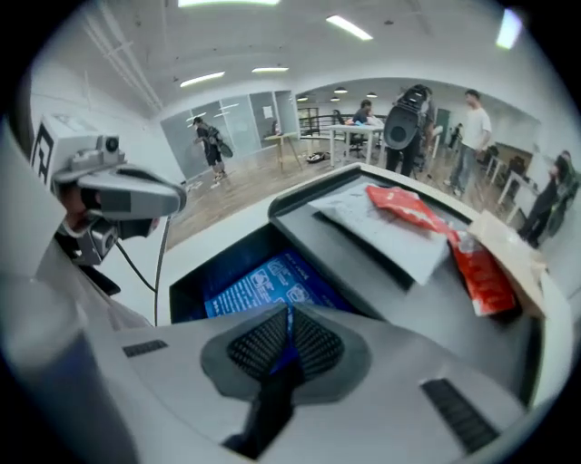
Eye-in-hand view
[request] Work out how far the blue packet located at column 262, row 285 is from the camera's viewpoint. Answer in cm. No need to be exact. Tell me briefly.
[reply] About 13 cm.
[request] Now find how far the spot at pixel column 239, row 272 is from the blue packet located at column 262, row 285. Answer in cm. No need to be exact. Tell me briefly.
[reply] Best guess: 3 cm.
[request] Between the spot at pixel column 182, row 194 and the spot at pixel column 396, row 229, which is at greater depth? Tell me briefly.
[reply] The spot at pixel column 182, row 194 is farther.
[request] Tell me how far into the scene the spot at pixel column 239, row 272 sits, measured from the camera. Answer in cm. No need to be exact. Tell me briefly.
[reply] About 14 cm from the camera.
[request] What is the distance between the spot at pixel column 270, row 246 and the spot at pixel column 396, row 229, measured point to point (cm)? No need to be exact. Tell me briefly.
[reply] They're about 12 cm apart.
